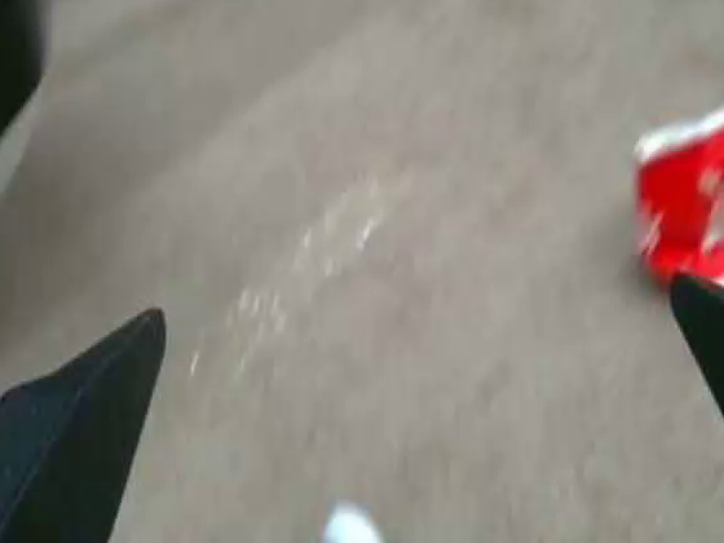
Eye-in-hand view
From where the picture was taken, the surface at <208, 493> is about 0.355 m away.
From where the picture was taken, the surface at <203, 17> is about 0.665 m away.
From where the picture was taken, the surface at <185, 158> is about 0.529 m away.
